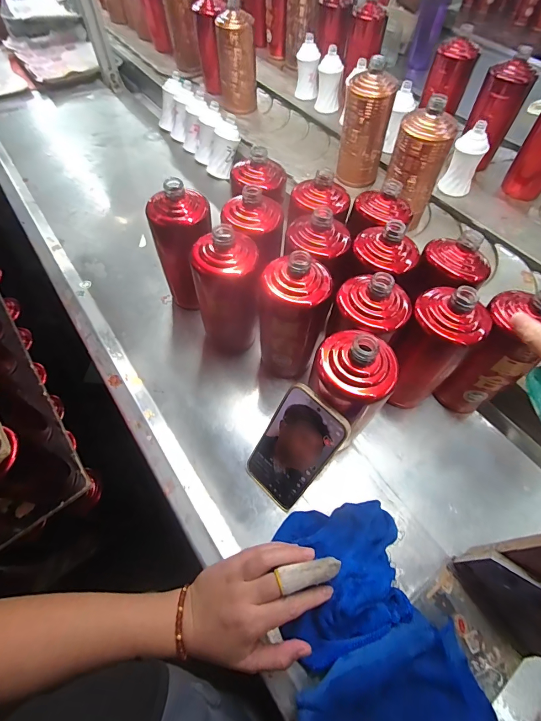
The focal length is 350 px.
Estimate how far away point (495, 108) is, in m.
0.676
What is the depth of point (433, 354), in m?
0.417
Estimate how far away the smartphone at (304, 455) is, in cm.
40.3
